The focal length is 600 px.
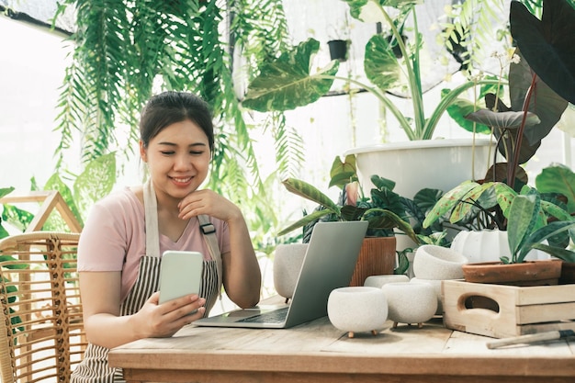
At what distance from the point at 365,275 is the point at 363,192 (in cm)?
57

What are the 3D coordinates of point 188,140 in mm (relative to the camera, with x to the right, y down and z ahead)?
(-234, -122, 1421)

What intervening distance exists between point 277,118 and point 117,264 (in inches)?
56.3

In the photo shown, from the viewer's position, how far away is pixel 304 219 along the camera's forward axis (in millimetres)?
1318

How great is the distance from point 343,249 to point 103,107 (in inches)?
53.5

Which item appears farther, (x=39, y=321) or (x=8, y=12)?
(x=8, y=12)

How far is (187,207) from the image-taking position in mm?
1323

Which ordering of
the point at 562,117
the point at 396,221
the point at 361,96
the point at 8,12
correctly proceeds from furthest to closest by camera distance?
1. the point at 361,96
2. the point at 8,12
3. the point at 562,117
4. the point at 396,221

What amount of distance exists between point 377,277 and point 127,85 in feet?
4.65

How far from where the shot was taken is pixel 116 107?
7.06ft

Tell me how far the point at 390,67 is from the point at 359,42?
1740 mm

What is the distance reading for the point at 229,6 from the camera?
228 centimetres

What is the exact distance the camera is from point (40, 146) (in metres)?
3.06

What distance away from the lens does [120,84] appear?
85.0 inches

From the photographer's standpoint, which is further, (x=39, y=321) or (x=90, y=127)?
(x=90, y=127)

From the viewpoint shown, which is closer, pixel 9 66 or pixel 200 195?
pixel 200 195

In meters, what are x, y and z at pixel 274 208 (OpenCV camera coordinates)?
(-0.09, 0.11, 4.00)

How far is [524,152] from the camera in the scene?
1.64 m

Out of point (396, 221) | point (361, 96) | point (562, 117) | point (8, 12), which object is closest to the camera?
point (396, 221)

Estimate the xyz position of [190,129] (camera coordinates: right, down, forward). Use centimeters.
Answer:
(-23, -15, 144)

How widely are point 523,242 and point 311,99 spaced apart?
4.43 feet

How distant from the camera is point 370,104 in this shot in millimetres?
4145

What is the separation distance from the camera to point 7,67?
2.84 m
